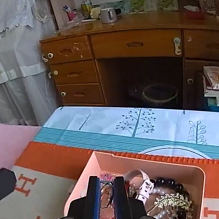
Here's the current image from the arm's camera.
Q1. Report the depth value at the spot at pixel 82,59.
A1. 45.3 in.

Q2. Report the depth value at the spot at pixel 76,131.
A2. 17.7 in.

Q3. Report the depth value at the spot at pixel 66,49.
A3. 44.8 in.

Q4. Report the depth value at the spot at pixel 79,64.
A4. 46.3 in.

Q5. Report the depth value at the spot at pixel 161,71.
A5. 53.4 in.

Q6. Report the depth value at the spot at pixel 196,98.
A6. 41.2 in.

